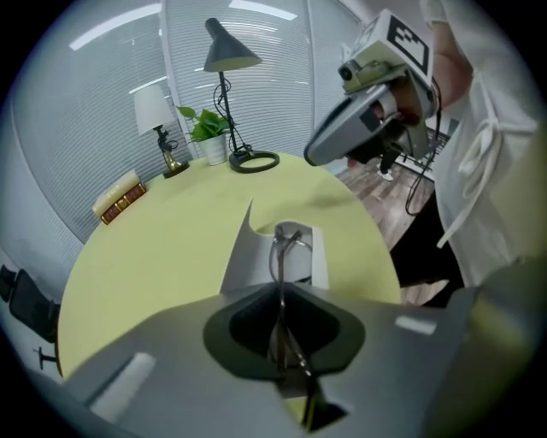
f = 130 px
case in frame: Yes
